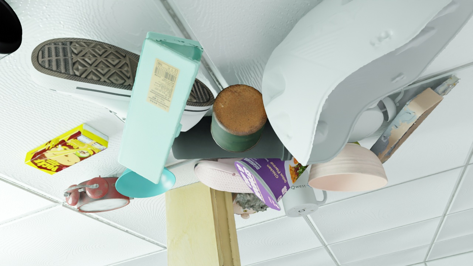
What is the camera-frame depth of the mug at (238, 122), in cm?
52.1
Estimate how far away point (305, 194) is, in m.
0.821
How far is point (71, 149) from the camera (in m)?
0.618
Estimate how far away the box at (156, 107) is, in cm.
41.6
